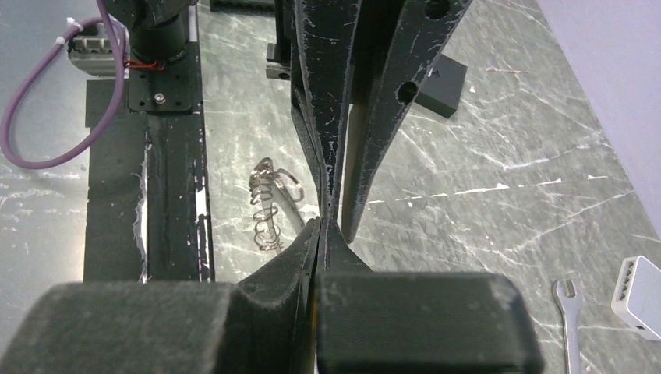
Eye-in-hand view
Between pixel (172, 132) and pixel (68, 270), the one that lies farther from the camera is pixel (172, 132).
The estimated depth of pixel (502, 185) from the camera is 51.5 centimeters.
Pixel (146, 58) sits 41.3 centimeters from the camera.
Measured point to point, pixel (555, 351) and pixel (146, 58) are 63.8 centimeters apart.
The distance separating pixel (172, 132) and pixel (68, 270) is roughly 17.9 centimeters.
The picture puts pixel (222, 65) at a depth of 46.4 centimeters.
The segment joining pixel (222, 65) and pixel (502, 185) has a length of 44.5 centimeters.
